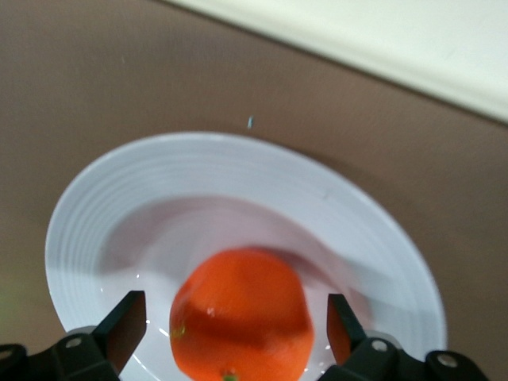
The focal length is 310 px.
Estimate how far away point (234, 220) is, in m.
0.162
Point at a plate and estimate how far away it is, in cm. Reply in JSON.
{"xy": [168, 200], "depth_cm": 15.3}
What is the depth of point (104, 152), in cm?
18.0
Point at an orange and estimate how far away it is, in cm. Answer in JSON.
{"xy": [240, 325], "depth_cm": 13.7}
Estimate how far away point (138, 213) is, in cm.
16.1
